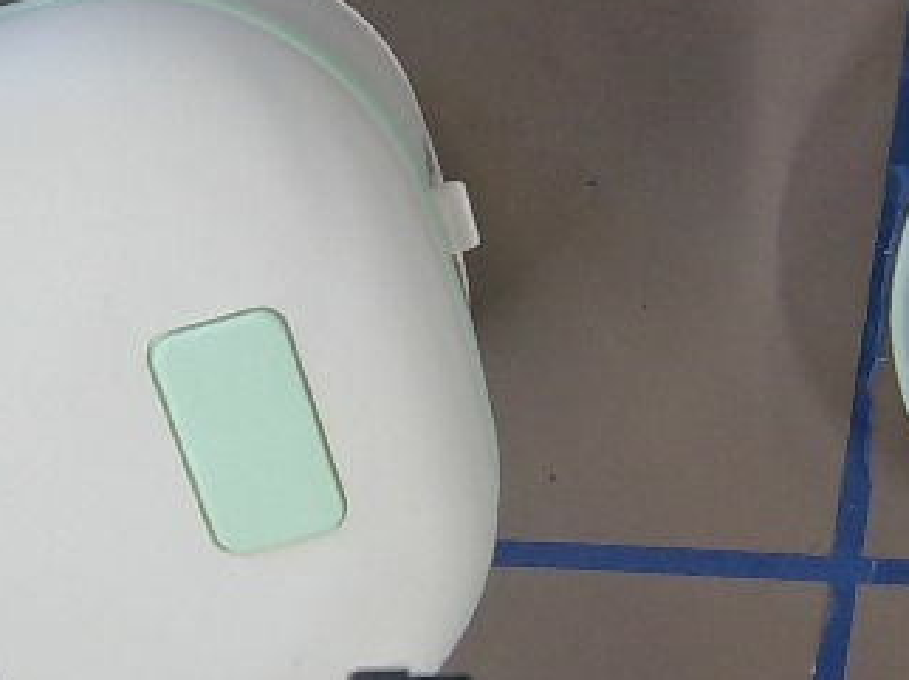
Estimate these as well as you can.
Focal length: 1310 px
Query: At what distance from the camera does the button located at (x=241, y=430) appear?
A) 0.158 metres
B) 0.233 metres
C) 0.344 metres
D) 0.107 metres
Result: B
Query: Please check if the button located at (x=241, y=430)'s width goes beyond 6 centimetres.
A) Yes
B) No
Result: B
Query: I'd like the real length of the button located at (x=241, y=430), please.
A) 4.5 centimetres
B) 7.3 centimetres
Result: A
